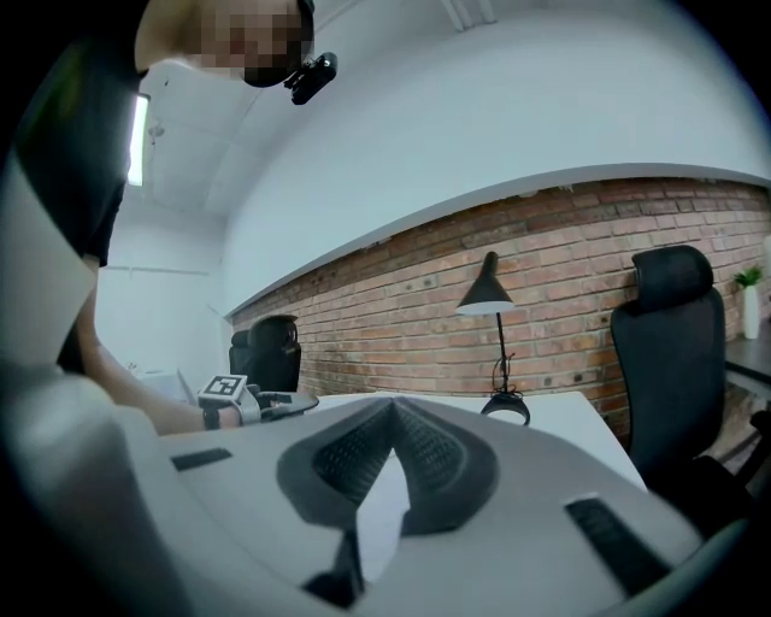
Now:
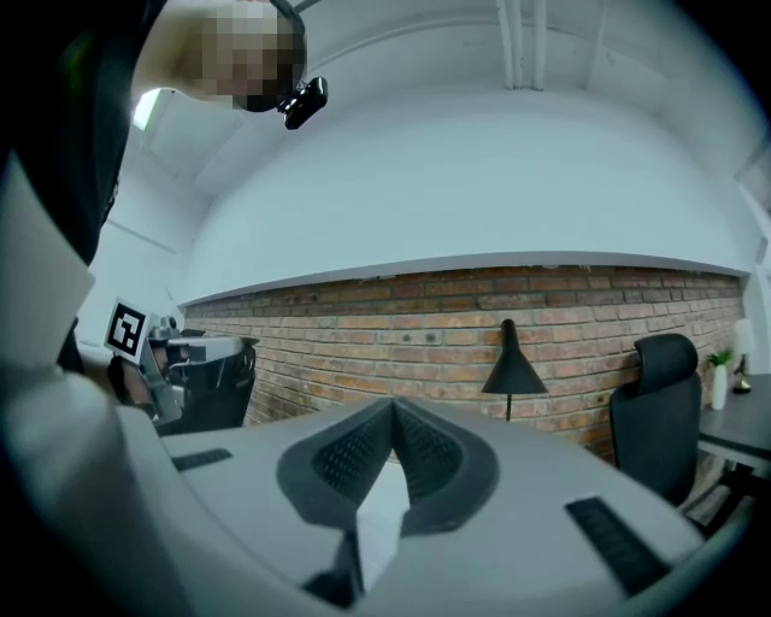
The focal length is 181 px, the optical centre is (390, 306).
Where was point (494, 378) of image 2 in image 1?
[464, 299]
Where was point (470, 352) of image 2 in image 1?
[462, 288]
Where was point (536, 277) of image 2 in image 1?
[515, 208]
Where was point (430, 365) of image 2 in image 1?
[431, 305]
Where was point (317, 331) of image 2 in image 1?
[341, 300]
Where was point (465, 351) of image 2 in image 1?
[458, 287]
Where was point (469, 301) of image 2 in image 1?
[455, 244]
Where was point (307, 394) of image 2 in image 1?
[343, 352]
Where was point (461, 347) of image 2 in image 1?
[454, 285]
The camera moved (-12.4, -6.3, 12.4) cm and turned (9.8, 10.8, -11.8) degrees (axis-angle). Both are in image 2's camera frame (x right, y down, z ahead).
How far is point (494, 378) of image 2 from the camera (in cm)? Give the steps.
Same point in image 1: (464, 299)
Lens distortion: too large to triangulate
Depth by eye ≈ 33.5 cm
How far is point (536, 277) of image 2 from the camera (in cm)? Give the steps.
Same point in image 1: (515, 208)
Lens distortion: too large to triangulate
Depth by eye ≈ 53.7 cm
